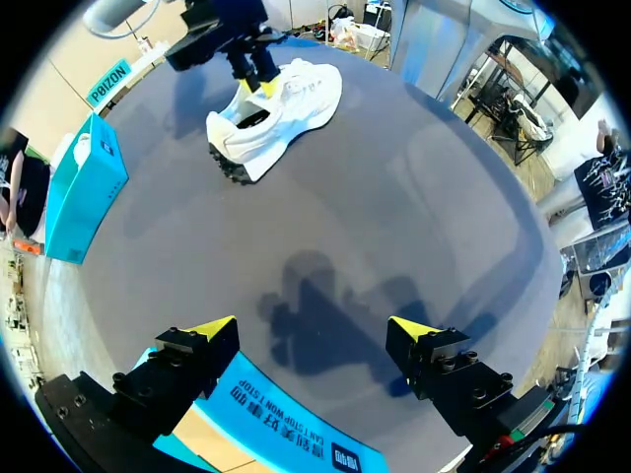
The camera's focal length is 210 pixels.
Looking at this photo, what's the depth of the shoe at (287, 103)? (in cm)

~25cm

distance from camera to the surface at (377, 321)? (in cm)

~26cm

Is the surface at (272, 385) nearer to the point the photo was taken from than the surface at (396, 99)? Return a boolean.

true

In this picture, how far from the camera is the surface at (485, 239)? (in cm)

~28cm

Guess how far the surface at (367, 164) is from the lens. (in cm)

~31cm

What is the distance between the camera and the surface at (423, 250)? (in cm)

~28cm

